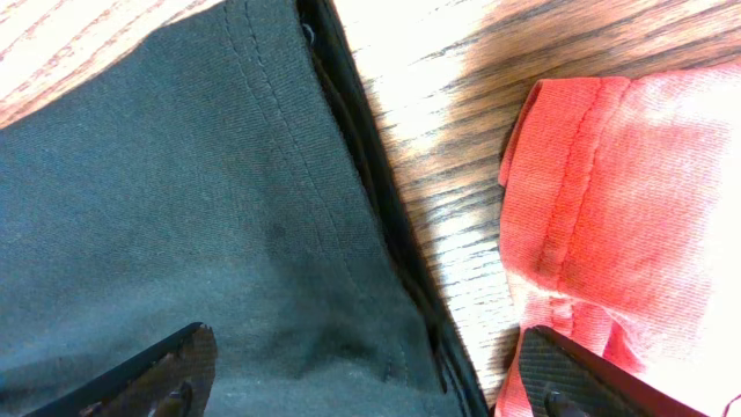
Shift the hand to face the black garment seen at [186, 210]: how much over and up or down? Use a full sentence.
The end effector points straight at the black garment after shifting 6.4 cm to the left and 1.5 cm up.
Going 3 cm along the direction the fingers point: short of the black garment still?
Yes
